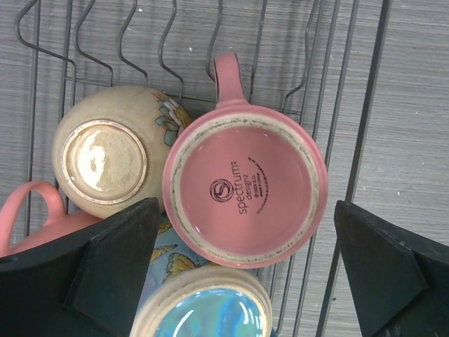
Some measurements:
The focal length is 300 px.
With pixel x increasing to the right, is the image centre's x minus the pink mug at column 62, row 224's x-coordinate negative or positive? Answer in JSON.
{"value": "positive"}

A laser rangefinder at the camera fires one pulse that strikes both the pink mug at column 62, row 224 and the pink cup at column 245, row 175. Does the reflection off the pink mug at column 62, row 224 come back earlier? Answer in JSON.
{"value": "no"}

